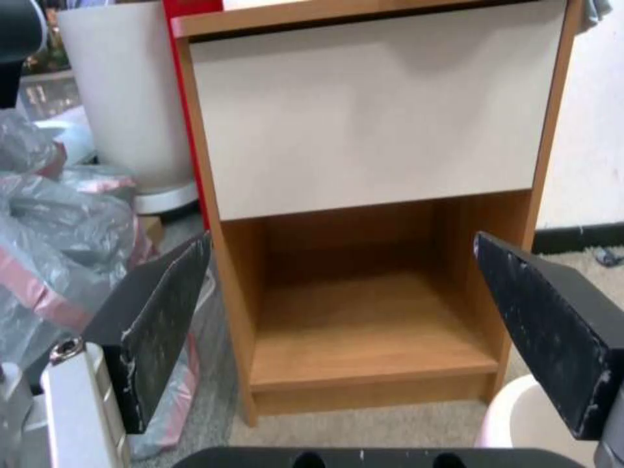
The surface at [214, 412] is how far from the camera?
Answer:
The camera is 541 mm from the surface at [214, 412].
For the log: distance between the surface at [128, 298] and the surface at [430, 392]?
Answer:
Roughly 503 mm.
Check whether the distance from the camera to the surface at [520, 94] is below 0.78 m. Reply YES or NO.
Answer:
YES.
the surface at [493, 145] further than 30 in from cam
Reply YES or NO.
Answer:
NO.
